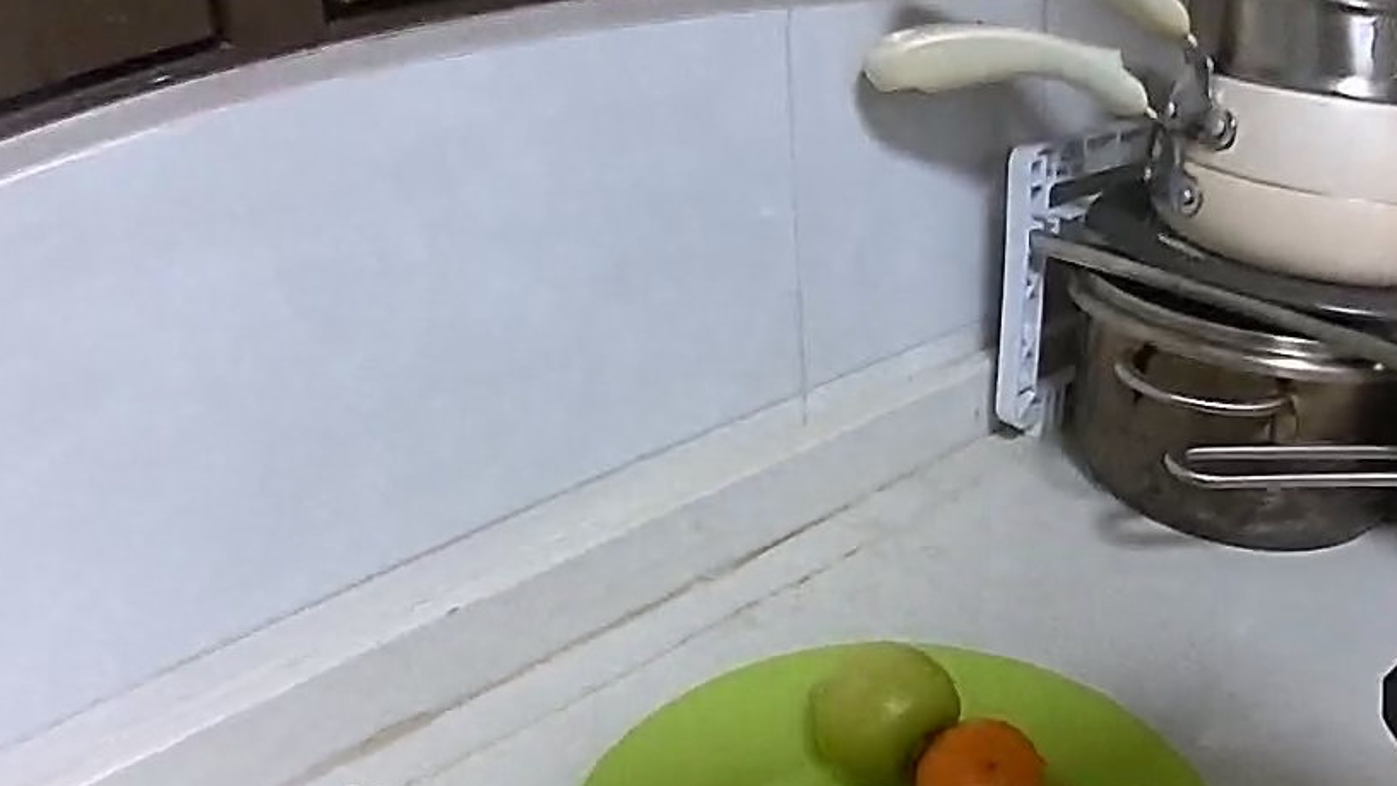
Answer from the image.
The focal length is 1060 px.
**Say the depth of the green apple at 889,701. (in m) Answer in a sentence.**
The range from the camera to the green apple at 889,701 is 0.345 m.

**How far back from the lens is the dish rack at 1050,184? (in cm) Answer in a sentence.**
In camera coordinates, the dish rack at 1050,184 has a depth of 50.3 cm.

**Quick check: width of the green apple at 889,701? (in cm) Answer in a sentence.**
To grasp the green apple at 889,701, the gripper must open about 5.1 cm.

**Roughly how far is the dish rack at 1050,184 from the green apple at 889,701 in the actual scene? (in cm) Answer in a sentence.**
The real-world distance between the dish rack at 1050,184 and the green apple at 889,701 is approximately 30.2 cm.

